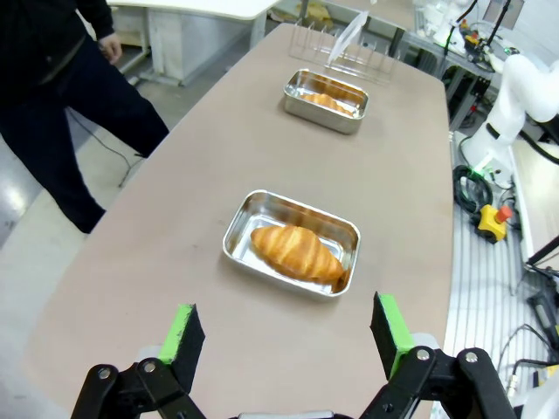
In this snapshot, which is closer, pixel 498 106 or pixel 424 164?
pixel 424 164

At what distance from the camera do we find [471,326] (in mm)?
608

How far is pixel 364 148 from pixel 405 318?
1.199 ft

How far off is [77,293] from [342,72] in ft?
2.709

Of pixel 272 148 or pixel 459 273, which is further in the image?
pixel 459 273

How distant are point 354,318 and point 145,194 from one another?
397mm

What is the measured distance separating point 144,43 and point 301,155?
2.211 metres

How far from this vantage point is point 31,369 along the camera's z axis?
1.042 feet

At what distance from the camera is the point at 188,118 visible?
2.074 ft

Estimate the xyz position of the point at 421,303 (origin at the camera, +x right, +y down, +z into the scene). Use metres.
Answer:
(0.235, 0.147, 0.475)

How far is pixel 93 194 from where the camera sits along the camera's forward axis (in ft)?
4.907

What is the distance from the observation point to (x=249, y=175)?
56.9 centimetres

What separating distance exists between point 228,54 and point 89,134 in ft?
4.355

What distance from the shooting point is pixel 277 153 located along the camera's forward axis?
609 millimetres

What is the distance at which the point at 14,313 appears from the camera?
109.7 centimetres

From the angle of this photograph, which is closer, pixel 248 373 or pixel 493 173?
pixel 248 373

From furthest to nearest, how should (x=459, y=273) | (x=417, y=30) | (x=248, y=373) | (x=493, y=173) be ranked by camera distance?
(x=417, y=30)
(x=493, y=173)
(x=459, y=273)
(x=248, y=373)

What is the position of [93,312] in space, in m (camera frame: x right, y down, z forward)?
(-0.269, 0.142, 0.389)

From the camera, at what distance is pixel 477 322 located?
61.5 cm

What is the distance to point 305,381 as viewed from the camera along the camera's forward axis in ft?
1.268

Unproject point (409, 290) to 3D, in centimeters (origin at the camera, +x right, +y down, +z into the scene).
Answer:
(21.5, 12.6, 48.6)

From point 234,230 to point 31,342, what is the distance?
36.8cm

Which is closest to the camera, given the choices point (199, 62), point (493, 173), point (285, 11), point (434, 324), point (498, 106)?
point (434, 324)
